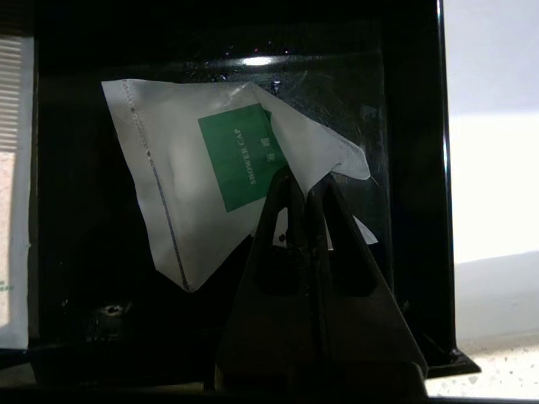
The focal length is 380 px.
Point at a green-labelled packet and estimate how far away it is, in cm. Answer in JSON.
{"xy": [247, 158], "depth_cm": 13.8}
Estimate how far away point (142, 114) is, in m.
0.14
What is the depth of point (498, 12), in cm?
30.9
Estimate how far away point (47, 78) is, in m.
0.14
